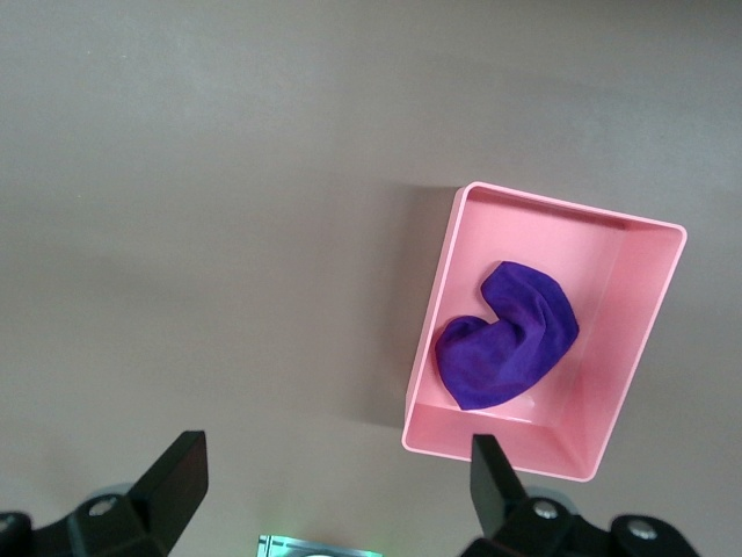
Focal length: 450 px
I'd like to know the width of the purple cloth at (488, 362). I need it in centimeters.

11.9 centimeters

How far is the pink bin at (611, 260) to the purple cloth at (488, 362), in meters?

0.208 meters

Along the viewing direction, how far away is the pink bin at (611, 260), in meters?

0.576 meters

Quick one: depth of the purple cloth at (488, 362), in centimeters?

56.0 centimeters

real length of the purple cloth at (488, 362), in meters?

0.201 meters

